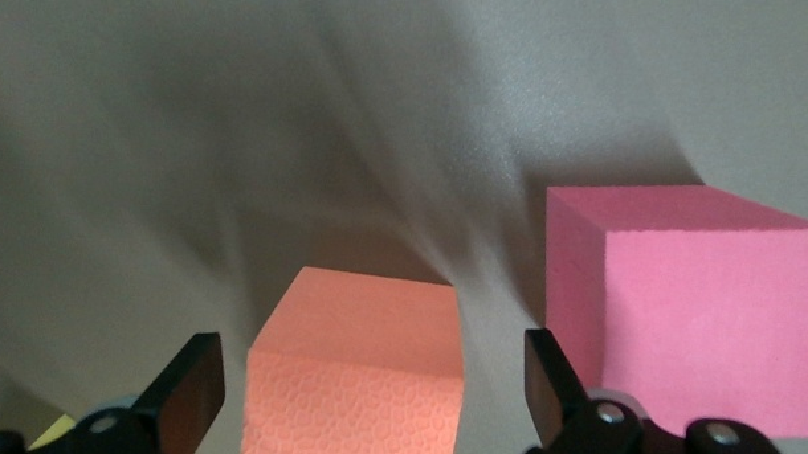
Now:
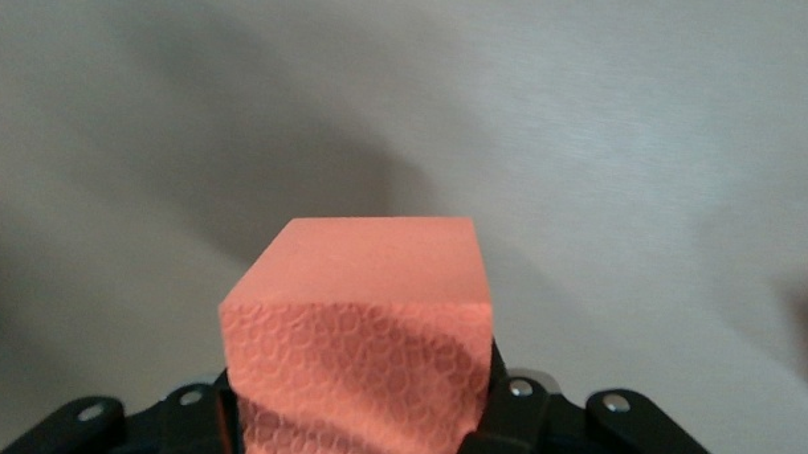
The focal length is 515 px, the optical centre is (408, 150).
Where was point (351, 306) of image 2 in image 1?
moved
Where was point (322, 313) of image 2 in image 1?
moved
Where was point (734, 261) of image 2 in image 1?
[460, 80]
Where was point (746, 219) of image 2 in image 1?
[489, 31]
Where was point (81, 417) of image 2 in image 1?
on the gripper
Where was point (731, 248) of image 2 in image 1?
[462, 62]
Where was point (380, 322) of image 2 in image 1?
moved
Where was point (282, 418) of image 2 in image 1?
moved
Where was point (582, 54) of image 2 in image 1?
out of view
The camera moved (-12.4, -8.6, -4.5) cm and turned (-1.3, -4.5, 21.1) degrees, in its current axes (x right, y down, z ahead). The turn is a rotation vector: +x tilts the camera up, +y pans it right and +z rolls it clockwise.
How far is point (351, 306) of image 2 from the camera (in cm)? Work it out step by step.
Match in image 1: it moved, so can't triangulate
Depth ≈ 10.5 cm
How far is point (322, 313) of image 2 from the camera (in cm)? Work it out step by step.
Match in image 1: it moved, so can't triangulate
Depth ≈ 10.5 cm
